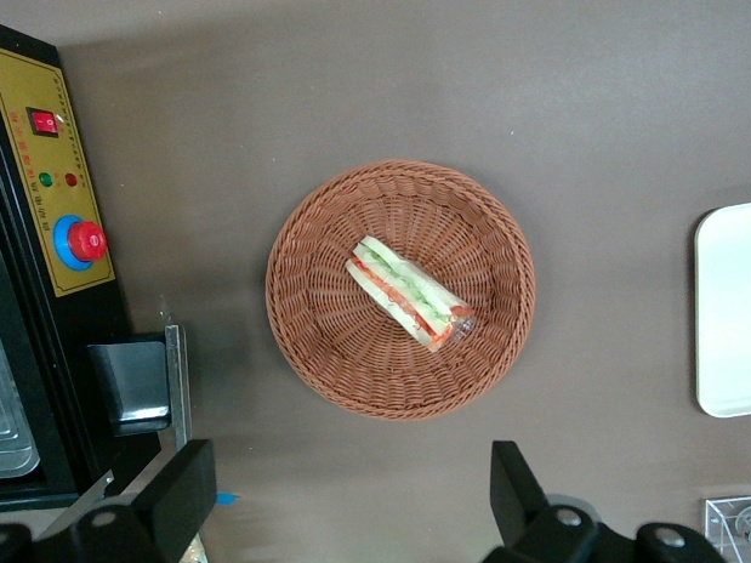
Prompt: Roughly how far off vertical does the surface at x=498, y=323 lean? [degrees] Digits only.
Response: 32

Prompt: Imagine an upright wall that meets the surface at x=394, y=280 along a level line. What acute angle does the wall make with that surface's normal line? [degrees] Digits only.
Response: 41

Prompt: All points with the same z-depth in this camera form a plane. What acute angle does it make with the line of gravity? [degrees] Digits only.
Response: 76

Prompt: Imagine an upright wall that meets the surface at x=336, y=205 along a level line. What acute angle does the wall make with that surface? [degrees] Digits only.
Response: 30

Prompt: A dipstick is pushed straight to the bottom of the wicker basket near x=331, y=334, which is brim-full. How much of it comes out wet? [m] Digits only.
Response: 0.044

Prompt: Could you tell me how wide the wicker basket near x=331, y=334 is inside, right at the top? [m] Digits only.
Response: 0.275

